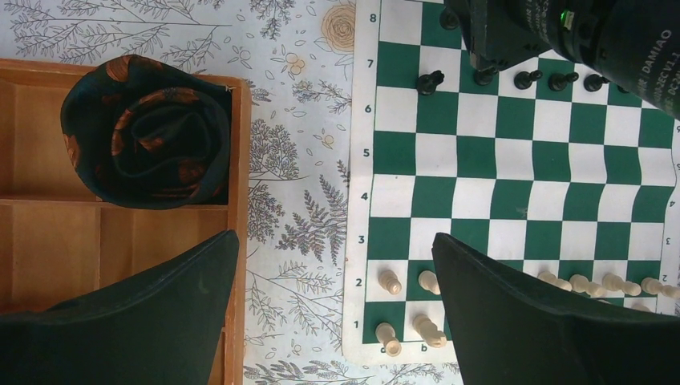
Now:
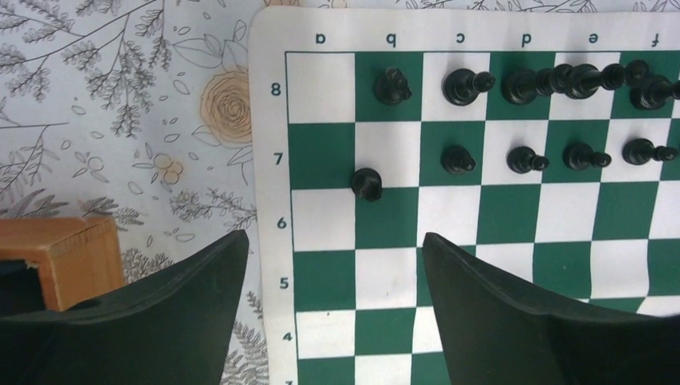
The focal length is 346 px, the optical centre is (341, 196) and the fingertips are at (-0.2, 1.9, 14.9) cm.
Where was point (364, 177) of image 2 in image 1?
[427, 78]
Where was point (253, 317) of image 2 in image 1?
[340, 180]
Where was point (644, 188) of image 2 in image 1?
[598, 108]
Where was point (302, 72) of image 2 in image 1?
[390, 9]
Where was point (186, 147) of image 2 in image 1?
[309, 50]
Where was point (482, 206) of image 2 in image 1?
[498, 111]
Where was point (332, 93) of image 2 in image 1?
[407, 24]
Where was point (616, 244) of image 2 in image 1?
[584, 146]
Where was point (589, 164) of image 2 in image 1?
[566, 82]
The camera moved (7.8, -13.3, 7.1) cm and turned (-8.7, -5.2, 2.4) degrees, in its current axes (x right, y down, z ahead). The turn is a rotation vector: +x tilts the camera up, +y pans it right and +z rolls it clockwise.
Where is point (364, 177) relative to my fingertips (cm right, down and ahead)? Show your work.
In image 1: (427, 78)
Lens distortion: small
Corrected for the turn = (427, 78) rotated by (8.7, 5.2, -2.4) degrees = (462, 7)
Shift in y = 7 - 177 = -170 px
Pixels from centre = 7 - 196 = -189 px
Depth = (focal length * move down - pixels from centre * move ahead) / shift = (346 * (-13.3) - (-189) * 7.1) / (-170) = (-4601.8 - (-1341.9)) / (-170) = -3259.9 / (-170) = 19.2 cm
Right of the camera = (x - centre x) * depth / focal length = (364 - 341) * 19.2 / 346 = 1.3 cm
Down from the camera = (y - centre y) * depth / focal length = (177 - 196) * 19.2 / 346 = -1.1 cm
Offset = (right, down, depth) - fingertips = (1.3, -1.1, 19.2) - (-0.2, 1.9, 14.9) = (1.5, -3.0, 4.3) cm
Between the fingers? no
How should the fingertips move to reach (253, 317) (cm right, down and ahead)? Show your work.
In image 1: (340, 180)
Lens distortion: small
Corrected for the turn = (340, 180) rotated by (8.7, 5.2, -2.4) degrees = (370, 126)
Shift in y = 126 - 317 = -191 px
Pixels from centre = 126 - 196 = -70 px
Depth = (focal length * move down - pixels from centre * move ahead) / shift = (346 * (-13.3) - (-70) * 7.1) / (-191) = (-4601.8 - (-497)) / (-191) = -4104.8 / (-191) = 21.5 cm
Right of the camera = (x - centre x) * depth / focal length = (253 - 341) * 21.5 / 346 = -5.5 cm
Down from the camera = (y - centre y) * depth / focal length = (317 - 196) * 21.5 / 346 = 7.5 cm
Offset = (right, down, depth) - fingertips = (-5.5, 7.5, 21.5) - (-0.2, 1.9, 14.9) = (-5.3, 5.6, 6.6) cm
Between the fingers? no
